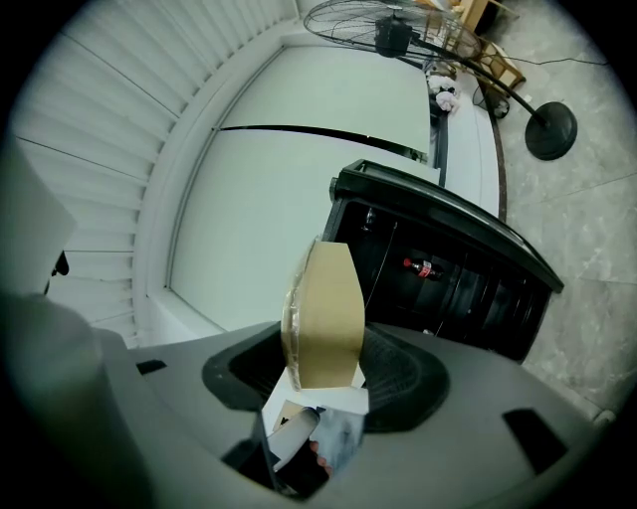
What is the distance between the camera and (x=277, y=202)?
1.022 m

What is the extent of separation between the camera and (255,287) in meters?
1.041

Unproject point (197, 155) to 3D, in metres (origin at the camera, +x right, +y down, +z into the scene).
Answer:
(-1.338, -1.040, 1.172)

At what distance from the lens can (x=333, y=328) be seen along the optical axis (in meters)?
0.080

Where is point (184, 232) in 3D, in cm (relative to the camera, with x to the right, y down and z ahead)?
(-139.4, -20.1, 120.6)

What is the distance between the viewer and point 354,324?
0.265 feet

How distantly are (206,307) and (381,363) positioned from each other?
1.599 m

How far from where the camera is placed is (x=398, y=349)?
0.174 feet

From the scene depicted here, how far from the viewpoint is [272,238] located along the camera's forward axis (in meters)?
1.021

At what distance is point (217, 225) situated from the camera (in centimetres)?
111.7

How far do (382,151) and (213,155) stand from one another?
5.188 feet

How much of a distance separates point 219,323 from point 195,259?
0.628m

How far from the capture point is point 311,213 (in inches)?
38.51

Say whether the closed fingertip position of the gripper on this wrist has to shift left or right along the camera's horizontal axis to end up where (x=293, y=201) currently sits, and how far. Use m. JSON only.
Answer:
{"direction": "left", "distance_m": 0.192}

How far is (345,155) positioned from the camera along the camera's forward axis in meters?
0.952

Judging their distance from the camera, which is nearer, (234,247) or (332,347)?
(332,347)

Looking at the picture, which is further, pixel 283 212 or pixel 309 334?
pixel 283 212

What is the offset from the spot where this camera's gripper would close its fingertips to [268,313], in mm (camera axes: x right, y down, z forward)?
(-386, 402, 915)

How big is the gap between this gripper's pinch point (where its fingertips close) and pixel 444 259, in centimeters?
73.5

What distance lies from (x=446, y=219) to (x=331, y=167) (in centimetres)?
88.1

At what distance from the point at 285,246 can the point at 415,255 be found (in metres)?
0.778

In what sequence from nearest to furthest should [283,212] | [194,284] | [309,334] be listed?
[309,334]
[283,212]
[194,284]

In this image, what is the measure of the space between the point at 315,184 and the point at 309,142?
37.6 cm

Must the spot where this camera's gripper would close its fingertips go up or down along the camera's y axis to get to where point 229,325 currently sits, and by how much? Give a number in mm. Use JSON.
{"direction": "down", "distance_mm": 579}

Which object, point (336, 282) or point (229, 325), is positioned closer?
point (336, 282)

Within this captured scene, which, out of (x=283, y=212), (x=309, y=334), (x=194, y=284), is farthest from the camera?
(x=194, y=284)

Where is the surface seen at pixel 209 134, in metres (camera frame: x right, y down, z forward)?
(-1.244, -1.302, 1.173)
